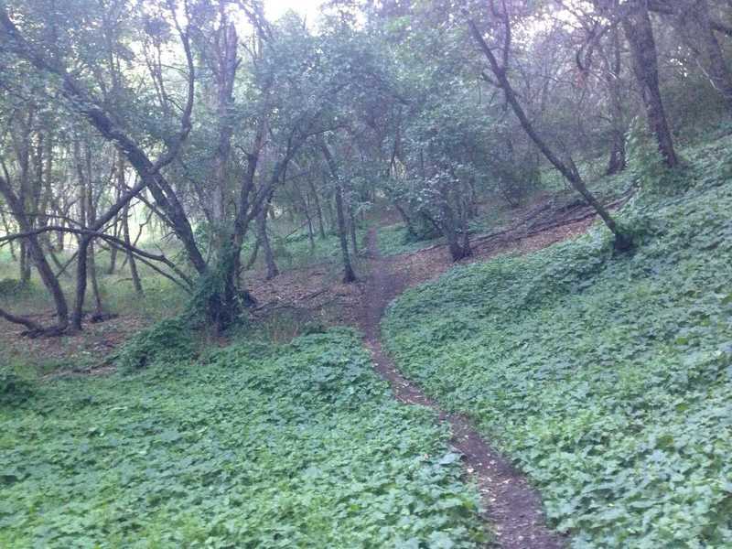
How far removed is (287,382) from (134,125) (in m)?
7.38

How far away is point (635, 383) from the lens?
7.70 meters

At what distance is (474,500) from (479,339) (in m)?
5.75

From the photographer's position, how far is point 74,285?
86.2ft

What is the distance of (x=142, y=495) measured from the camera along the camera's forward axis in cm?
704

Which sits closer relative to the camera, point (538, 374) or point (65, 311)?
point (538, 374)

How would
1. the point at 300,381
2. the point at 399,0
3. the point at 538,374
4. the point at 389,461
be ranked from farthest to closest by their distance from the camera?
1. the point at 399,0
2. the point at 300,381
3. the point at 538,374
4. the point at 389,461

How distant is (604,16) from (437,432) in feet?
33.9

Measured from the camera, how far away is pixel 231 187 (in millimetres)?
18578

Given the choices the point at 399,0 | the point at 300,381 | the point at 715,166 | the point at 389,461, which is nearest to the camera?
the point at 389,461

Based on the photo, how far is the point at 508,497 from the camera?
21.4 feet

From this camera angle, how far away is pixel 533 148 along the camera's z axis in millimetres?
24047

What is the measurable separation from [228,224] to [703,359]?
11.0m

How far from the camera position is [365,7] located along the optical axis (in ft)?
68.5

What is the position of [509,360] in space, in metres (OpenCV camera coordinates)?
(2.04, 1.23, 10.12)

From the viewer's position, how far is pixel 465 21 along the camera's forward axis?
1500 centimetres

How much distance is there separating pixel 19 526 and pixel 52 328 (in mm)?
12294

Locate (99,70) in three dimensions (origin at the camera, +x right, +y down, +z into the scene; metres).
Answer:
(-5.59, -4.27, 14.87)

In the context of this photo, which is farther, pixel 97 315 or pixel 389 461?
pixel 97 315

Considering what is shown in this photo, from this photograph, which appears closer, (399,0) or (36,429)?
(36,429)

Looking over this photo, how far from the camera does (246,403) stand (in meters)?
10.4

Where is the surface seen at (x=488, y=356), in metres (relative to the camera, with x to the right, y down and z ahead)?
(1.84, 1.23, 10.66)

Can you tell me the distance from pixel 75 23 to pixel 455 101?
361 inches
